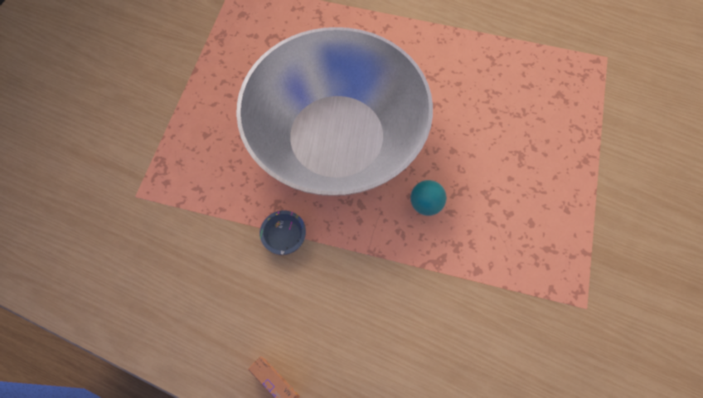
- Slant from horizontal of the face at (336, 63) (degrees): 52
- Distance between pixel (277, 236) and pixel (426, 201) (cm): 17
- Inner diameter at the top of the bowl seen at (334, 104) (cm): 20
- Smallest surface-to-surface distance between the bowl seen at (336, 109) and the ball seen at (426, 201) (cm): 3
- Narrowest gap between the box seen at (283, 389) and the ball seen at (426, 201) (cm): 22
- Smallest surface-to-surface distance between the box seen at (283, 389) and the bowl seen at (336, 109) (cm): 17
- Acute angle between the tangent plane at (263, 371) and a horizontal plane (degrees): 0
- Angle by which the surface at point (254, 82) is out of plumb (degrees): 22
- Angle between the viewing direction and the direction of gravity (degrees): 23
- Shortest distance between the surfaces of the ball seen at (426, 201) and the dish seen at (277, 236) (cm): 12
